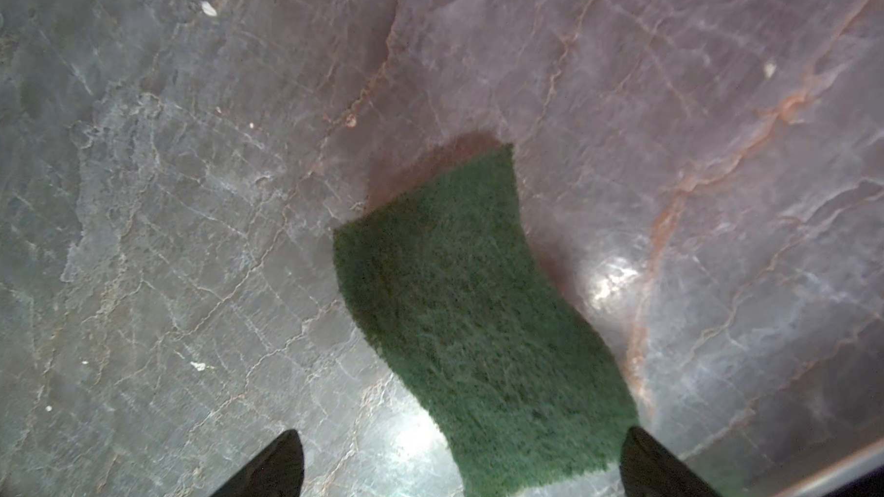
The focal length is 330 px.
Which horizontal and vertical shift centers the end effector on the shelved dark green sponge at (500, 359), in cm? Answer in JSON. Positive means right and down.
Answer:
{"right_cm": 1.4, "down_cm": -1.1}
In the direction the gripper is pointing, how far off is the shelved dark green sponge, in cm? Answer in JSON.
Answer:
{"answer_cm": 2.5}
